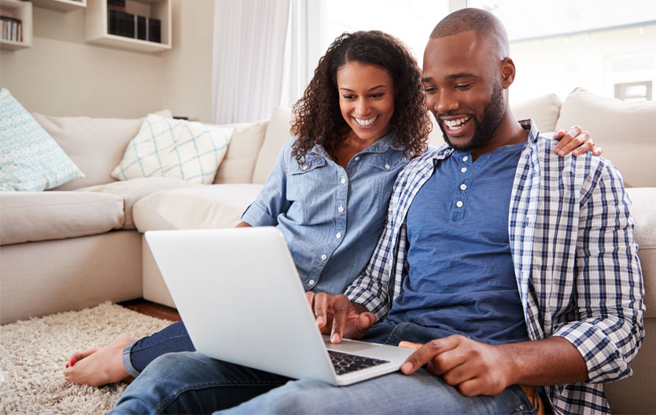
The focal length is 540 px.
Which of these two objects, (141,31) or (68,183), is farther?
(141,31)

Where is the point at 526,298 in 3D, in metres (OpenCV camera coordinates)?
(0.33, 0.15, 0.90)

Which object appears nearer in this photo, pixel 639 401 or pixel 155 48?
pixel 639 401

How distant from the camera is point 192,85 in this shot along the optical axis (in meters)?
4.04

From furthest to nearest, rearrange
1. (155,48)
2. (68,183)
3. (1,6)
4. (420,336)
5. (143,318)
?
(155,48) > (1,6) > (68,183) > (143,318) > (420,336)

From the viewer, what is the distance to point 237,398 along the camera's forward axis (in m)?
0.86

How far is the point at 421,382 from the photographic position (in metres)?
0.72

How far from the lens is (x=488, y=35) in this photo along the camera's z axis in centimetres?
106

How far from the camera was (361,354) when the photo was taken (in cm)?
81

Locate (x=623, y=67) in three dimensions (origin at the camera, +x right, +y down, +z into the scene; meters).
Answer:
(1.36, -0.65, 2.50)

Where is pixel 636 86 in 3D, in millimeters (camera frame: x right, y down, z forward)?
(1405, -553, 2471)

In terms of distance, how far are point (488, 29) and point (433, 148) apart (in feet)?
1.17

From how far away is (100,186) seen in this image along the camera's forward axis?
103 inches

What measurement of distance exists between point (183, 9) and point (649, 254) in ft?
12.4

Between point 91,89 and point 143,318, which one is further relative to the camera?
point 91,89

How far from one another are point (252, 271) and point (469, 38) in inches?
26.3

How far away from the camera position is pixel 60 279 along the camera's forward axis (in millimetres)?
2105

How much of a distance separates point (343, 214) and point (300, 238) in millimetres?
123

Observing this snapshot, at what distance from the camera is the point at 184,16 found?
4.04 metres

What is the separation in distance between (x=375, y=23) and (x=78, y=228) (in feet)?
6.82

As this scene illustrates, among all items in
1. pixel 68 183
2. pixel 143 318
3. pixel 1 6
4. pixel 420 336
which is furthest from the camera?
pixel 1 6

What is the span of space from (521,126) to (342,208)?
0.42 m

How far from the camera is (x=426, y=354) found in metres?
0.74
